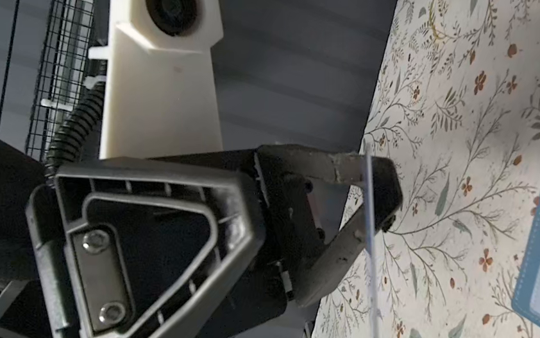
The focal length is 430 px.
point (x=21, y=241) depth estimate - 222 millimetres.
range to point (x=7, y=41) - 609 millimetres.
camera-to-point (x=451, y=34) distance - 387 millimetres.
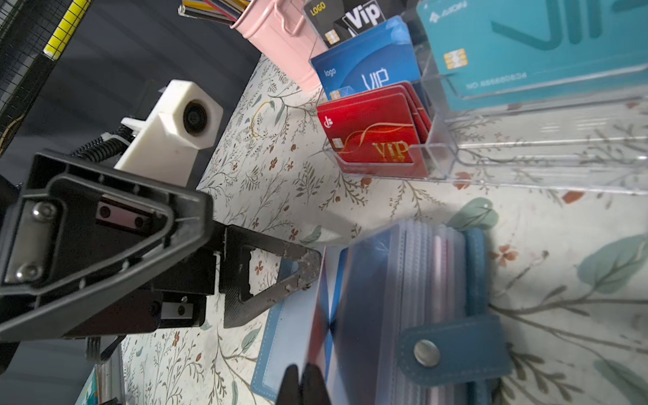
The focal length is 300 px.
point (x=607, y=141) depth estimate - 142 millimetres.
range to point (x=560, y=41) - 127 millimetres.
camera-to-point (x=425, y=268) distance - 147 millimetres.
